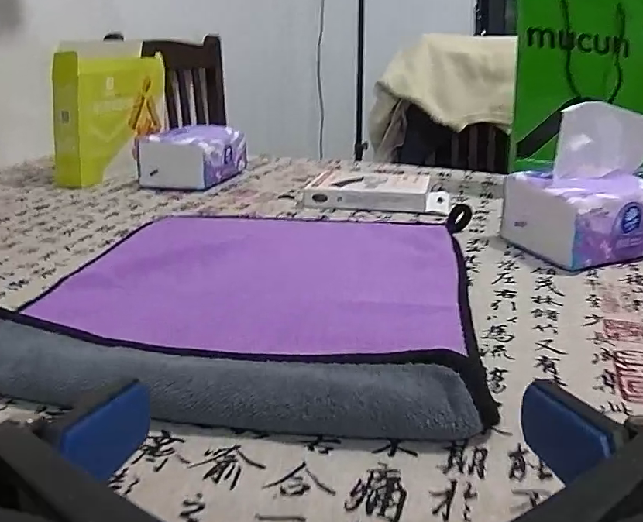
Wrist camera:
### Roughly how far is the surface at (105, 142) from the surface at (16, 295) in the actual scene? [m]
0.411

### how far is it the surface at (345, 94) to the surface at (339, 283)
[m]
1.648

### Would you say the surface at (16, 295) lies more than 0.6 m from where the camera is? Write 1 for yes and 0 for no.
0

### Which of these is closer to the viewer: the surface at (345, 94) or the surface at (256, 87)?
surface at (256, 87)

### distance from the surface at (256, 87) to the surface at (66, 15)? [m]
0.754

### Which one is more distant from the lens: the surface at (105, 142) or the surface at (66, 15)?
surface at (66, 15)

